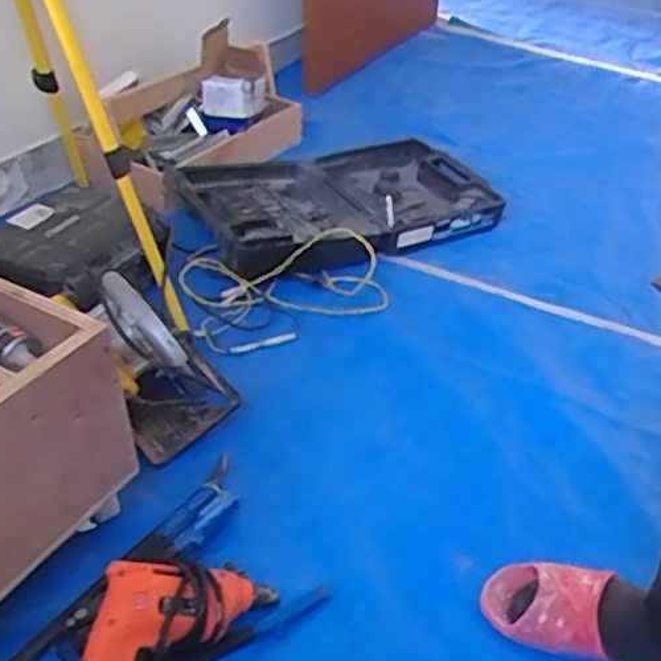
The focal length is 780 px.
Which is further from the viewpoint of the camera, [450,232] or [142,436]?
[450,232]

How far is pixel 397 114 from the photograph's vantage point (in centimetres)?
189.2

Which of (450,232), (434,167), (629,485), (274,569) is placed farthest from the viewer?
(434,167)

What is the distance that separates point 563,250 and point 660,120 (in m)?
0.77

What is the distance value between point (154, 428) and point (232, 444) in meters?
0.11

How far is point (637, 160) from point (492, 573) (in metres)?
1.29

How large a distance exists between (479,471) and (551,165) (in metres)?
0.91

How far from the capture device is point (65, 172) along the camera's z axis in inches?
62.93

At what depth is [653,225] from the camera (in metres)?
1.61

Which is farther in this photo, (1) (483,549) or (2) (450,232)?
(2) (450,232)

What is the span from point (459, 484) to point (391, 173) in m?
0.82

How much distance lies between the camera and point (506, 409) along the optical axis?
1.15m

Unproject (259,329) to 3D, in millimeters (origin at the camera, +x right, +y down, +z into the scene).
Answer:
(-114, 0, 1285)

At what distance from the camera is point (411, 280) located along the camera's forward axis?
1382 mm

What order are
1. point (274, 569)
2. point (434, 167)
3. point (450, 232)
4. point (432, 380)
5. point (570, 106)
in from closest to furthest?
point (274, 569) < point (432, 380) < point (450, 232) < point (434, 167) < point (570, 106)

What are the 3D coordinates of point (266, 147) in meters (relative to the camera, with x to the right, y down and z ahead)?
(-0.132, -0.381, 1.677)

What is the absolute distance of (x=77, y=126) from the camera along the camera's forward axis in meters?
1.48

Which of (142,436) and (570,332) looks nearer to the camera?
(142,436)

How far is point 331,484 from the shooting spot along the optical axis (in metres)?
1.04

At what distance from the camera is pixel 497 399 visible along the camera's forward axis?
1.17m

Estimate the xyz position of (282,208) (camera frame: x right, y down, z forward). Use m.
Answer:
(-0.090, -0.230, 1.511)

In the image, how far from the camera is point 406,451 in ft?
3.60

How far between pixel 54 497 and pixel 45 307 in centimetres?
19.8
